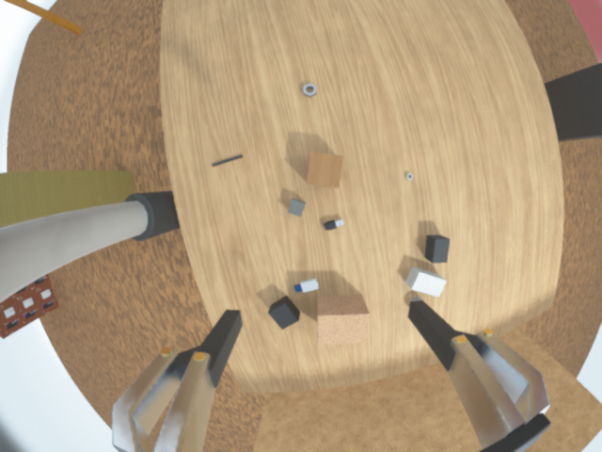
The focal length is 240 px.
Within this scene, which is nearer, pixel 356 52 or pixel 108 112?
pixel 356 52

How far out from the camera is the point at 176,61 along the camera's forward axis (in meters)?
0.325

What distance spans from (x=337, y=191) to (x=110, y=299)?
2166 millimetres

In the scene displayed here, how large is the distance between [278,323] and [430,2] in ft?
2.259

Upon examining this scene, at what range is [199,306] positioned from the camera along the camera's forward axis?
141.6cm

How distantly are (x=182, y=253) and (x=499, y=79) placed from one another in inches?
64.84

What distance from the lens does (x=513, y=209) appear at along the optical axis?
330 mm

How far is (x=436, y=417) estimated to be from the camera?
1.203 ft

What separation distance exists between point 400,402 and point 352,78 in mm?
735

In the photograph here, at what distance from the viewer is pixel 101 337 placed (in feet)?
5.277

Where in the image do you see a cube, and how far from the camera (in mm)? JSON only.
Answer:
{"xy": [324, 169], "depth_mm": 304}

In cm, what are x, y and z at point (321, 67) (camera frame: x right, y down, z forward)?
(3.2, -25.5, 31.8)

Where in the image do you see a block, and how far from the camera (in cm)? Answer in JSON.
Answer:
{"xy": [296, 207], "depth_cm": 33.8}

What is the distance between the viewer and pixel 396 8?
282mm

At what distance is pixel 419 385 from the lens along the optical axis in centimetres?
49.2

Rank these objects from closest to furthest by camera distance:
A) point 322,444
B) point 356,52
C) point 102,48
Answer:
point 356,52 < point 322,444 < point 102,48

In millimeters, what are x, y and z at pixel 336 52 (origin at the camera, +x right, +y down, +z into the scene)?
(58, -286, 311)

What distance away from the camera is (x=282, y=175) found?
1.153ft

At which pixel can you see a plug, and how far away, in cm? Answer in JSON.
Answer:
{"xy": [333, 224], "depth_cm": 34.7}
